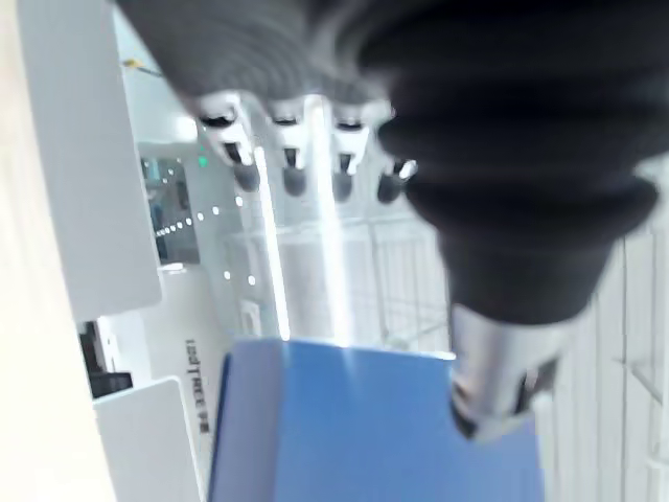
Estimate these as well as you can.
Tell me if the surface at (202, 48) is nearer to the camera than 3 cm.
Nope.
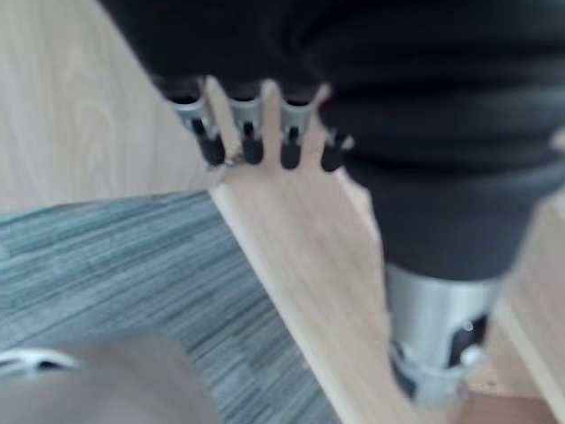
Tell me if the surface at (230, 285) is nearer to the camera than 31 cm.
Nope.
